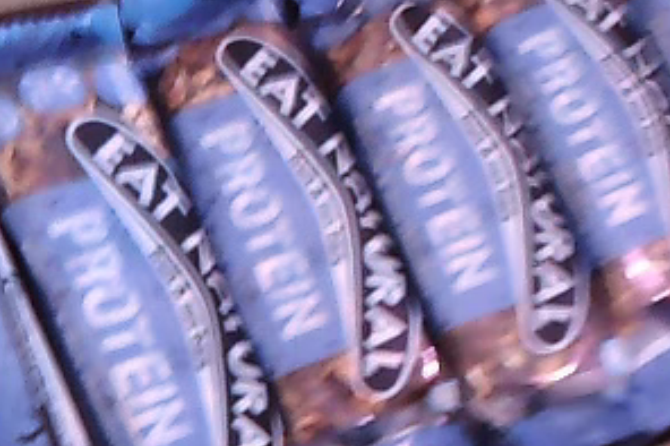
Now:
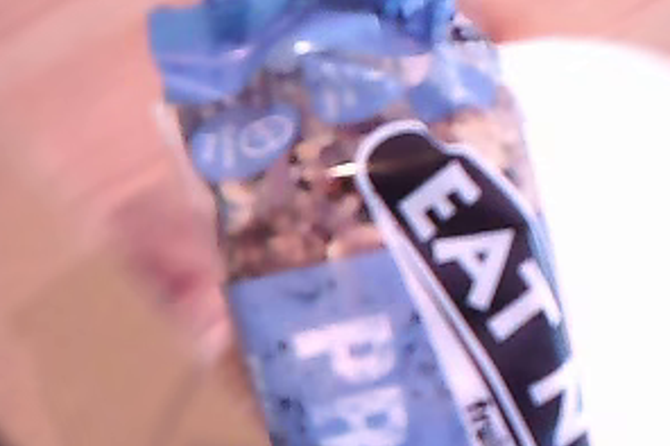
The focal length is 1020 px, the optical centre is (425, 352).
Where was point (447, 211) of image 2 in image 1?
out of view
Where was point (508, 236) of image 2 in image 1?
out of view
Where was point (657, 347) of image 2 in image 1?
out of view
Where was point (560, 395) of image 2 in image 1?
out of view
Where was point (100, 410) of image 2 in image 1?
out of view
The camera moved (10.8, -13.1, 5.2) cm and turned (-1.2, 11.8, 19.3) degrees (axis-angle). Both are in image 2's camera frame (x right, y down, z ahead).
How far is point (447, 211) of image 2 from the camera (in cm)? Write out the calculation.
Match in image 1: out of view, so can't triangulate
Depth by eye: about 11.1 cm
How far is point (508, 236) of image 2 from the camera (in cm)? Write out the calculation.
Match in image 1: out of view, so can't triangulate
Depth by eye: about 11.2 cm
